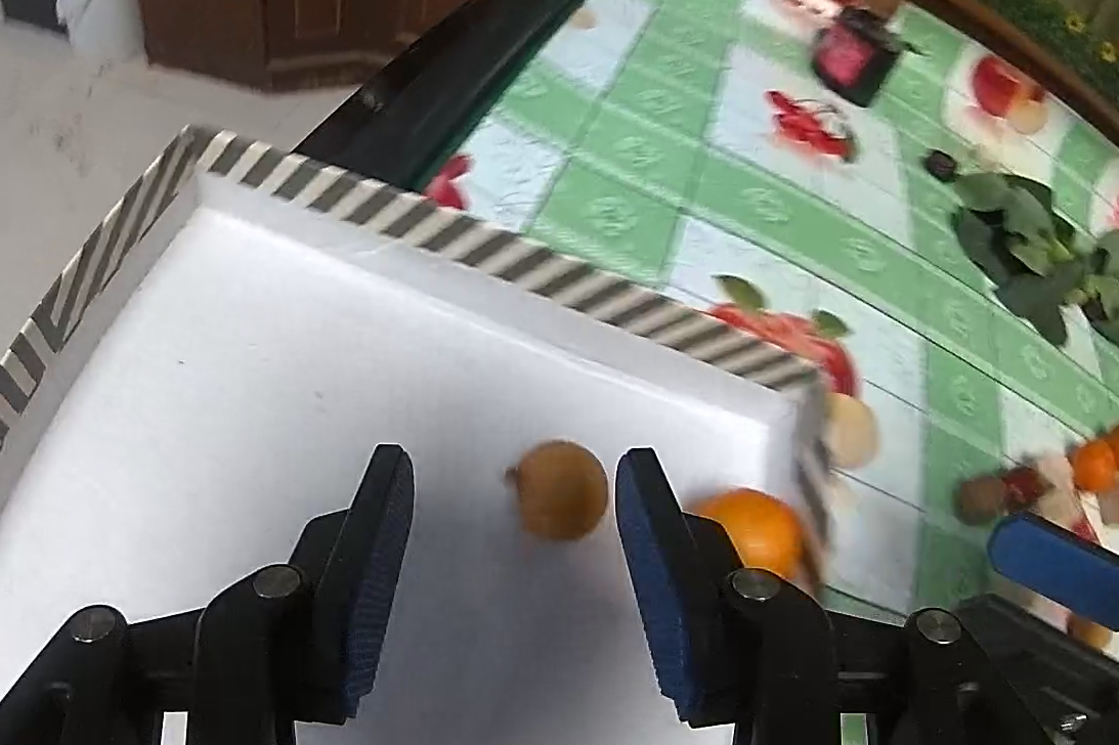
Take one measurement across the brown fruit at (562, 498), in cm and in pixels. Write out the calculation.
Real size ~ 2.9 cm
Endpoints: (544, 442), (576, 538)
Size in the image = sqrt((576 - 544)**2 + (538 - 442)**2) = 101 px
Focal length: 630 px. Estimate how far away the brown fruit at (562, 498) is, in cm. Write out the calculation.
Depth = focal length * real size / size in the image = 630 * 2.9 / 101 = 18.1 cm
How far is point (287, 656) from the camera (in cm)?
6.8
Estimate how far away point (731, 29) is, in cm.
41.0
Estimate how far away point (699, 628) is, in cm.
7.2
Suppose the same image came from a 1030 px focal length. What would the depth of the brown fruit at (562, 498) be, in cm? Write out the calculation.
Depth = focal length * real size / size in the image = 1030 * 2.9 / 101 = 29.6 cm
